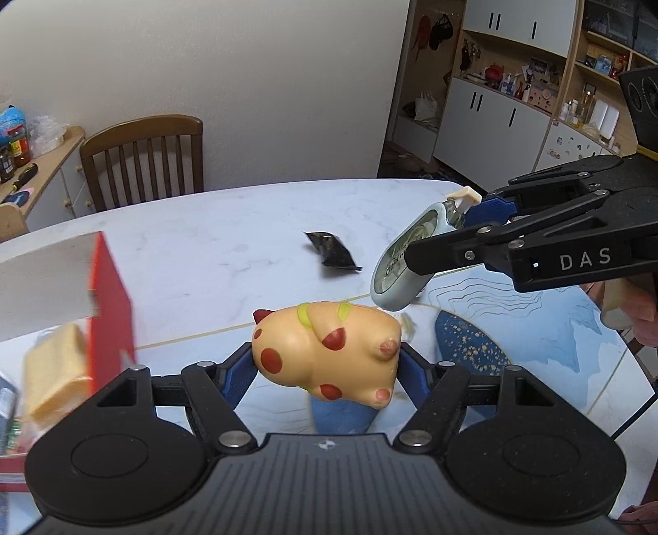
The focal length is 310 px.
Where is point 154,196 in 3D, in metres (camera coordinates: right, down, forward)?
(-0.643, -0.288, 1.005)

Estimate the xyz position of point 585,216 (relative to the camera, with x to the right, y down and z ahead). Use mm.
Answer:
(93, -20, 80)

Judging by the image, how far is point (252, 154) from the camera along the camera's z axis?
1.152 meters

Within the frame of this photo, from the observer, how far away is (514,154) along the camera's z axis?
5.938 ft

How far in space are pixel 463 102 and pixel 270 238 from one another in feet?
8.083

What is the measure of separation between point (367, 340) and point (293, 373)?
0.116 feet

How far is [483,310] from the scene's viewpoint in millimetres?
378

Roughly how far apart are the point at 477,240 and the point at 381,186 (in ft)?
1.699

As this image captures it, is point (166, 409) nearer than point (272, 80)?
Yes

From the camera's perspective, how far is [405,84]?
272.4 cm

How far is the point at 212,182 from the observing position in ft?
3.768

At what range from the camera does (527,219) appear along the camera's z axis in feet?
0.341

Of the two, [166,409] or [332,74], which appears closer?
[166,409]

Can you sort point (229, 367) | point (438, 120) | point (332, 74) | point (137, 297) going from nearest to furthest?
point (229, 367), point (137, 297), point (332, 74), point (438, 120)

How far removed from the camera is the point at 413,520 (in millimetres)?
36

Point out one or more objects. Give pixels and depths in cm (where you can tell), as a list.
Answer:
- tape dispenser (401, 263)
- spotted toy (324, 350): 12.5 cm

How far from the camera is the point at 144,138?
2.762ft

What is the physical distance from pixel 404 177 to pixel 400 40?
149.7cm
